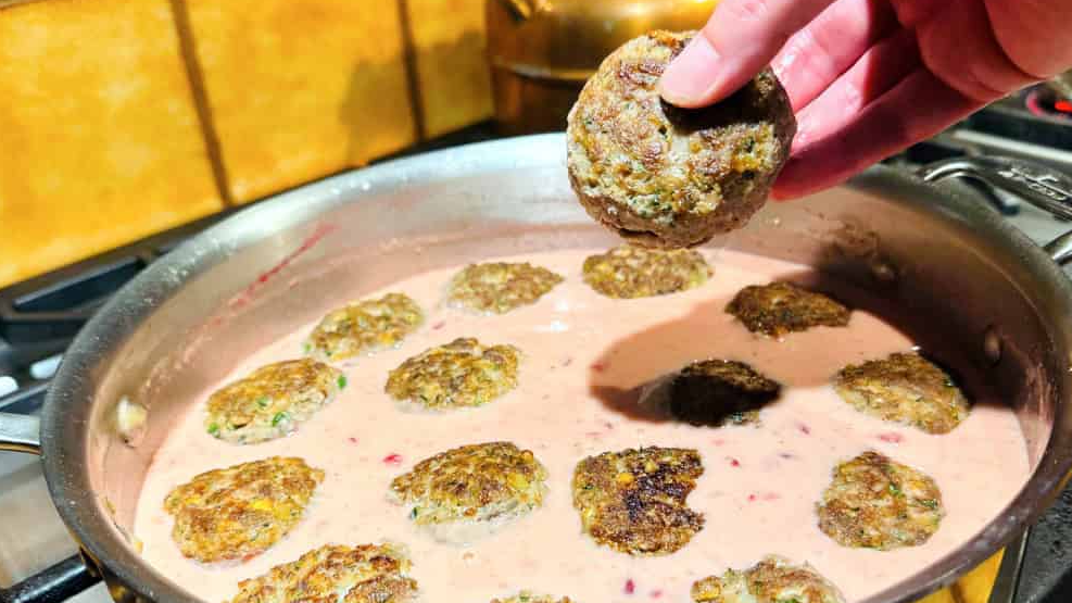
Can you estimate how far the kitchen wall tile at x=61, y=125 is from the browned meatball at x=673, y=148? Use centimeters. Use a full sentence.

In the real scene, the browned meatball at x=673, y=148 and the kitchen wall tile at x=61, y=125 are separated by 28.2 cm, point to point.

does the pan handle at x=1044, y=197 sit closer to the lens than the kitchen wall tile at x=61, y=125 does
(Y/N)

Y.

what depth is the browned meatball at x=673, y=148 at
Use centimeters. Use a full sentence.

The estimated depth of the browned meatball at x=673, y=148 from the camera is 41.0 cm.

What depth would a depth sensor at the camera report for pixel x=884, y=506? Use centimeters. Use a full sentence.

Along the camera's viewing axis, pixel x=884, y=506 is 44.0 cm out.

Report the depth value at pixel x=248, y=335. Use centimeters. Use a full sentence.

The depth at pixel x=248, y=335 is 54.0 cm.

